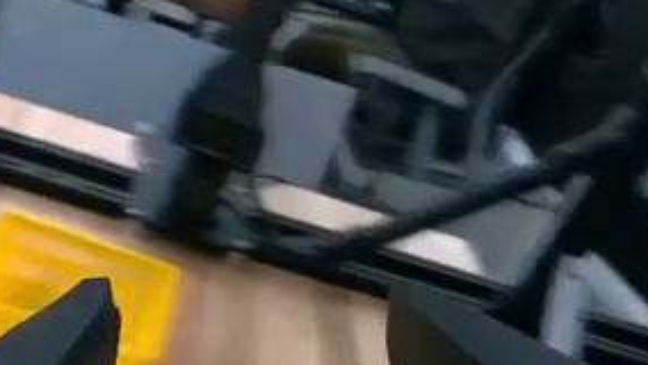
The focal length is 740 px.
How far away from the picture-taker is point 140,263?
57.7 cm

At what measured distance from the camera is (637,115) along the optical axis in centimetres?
71.1

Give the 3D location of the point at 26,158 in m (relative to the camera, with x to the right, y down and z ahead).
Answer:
(-0.302, -0.025, 0.714)

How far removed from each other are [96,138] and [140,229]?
6.57 inches

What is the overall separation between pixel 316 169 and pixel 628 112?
1156mm

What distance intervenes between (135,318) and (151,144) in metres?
0.283

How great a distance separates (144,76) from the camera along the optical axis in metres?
1.622

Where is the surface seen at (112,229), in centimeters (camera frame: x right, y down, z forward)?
(-20.4, 4.5, 69.1)

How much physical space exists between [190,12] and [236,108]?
1124 mm

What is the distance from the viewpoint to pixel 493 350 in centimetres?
8.5

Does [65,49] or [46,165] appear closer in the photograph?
[46,165]

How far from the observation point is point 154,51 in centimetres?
160.7

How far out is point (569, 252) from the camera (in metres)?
0.773

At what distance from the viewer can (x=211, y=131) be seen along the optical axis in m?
0.673

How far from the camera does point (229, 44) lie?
676 millimetres

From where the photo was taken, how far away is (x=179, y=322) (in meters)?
0.620

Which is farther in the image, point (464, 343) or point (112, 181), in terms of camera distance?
point (112, 181)

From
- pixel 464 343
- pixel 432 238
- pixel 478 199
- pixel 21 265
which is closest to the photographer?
pixel 464 343

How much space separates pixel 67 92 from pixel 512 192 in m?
1.192

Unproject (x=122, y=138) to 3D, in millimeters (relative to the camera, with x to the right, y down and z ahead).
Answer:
(-238, -53, 845)

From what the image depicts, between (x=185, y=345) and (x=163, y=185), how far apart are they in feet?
0.655

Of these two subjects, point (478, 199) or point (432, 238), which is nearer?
point (478, 199)

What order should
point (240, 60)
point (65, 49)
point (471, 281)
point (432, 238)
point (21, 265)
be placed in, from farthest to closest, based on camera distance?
point (65, 49) > point (432, 238) > point (471, 281) > point (240, 60) > point (21, 265)
